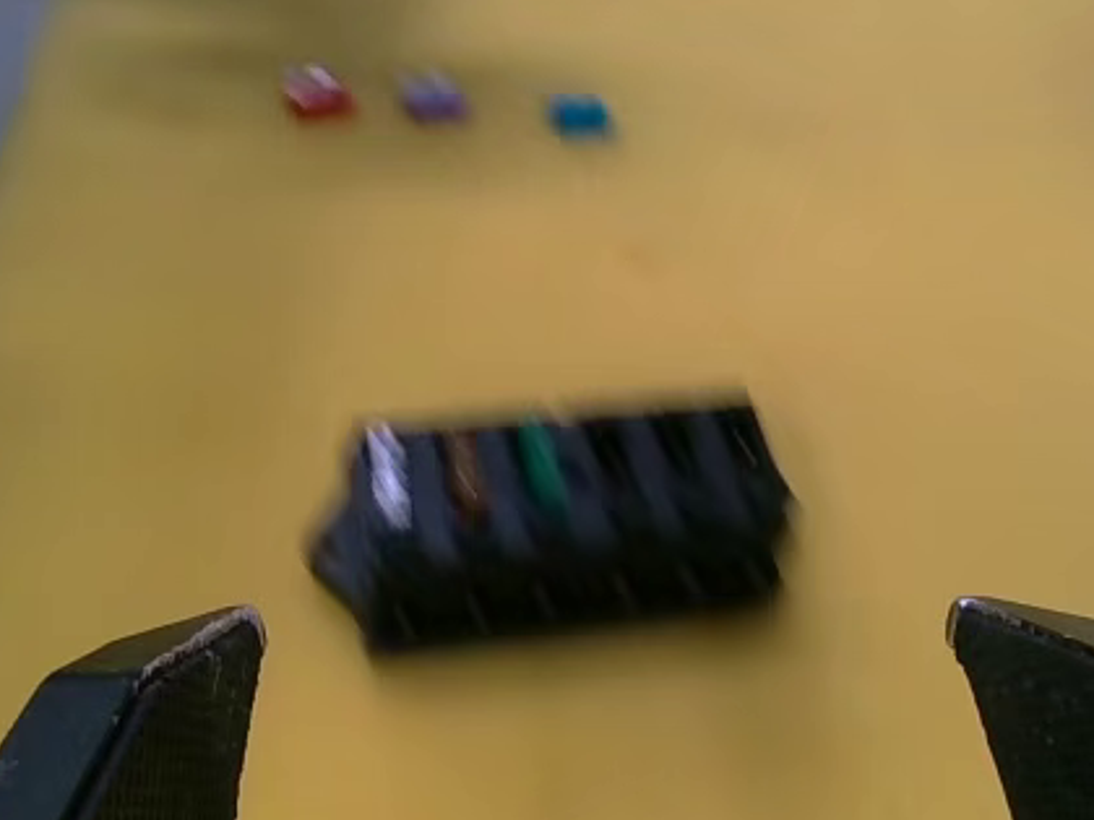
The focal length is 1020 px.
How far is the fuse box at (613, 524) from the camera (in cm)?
21.9
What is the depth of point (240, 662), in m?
0.10
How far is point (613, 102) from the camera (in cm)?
32.3
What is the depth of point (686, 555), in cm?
21.0
